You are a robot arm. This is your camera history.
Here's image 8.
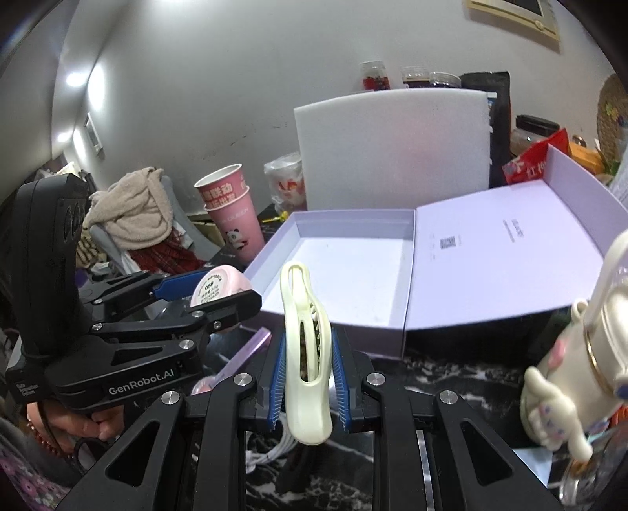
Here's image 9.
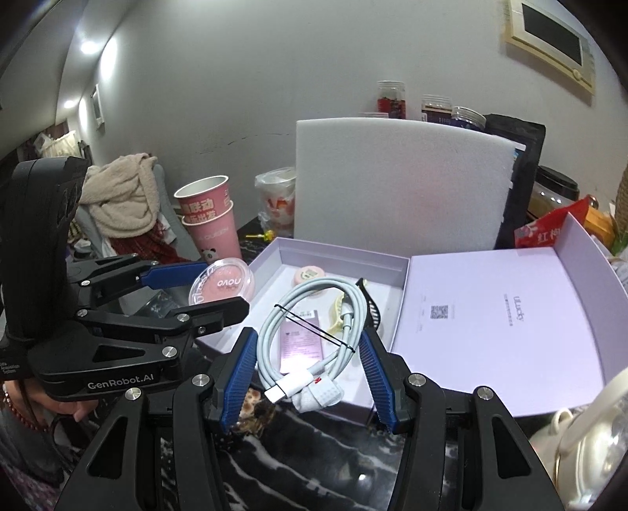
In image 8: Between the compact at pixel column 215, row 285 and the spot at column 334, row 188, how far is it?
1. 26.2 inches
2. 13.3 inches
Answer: 2
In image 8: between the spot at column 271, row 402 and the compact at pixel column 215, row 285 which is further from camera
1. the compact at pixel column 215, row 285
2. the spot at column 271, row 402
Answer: 1
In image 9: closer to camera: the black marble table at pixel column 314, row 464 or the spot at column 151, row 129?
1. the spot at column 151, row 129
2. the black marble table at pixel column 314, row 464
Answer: 2
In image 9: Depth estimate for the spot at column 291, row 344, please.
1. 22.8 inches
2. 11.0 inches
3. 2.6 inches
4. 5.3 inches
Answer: 2
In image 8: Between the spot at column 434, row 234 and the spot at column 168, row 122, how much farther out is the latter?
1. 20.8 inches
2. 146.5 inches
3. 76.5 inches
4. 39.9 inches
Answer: 1
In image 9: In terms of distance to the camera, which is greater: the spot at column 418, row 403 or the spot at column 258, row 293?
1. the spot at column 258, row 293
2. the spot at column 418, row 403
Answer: 1
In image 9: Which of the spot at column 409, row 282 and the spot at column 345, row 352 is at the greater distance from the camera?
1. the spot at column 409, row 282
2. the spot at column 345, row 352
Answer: 1
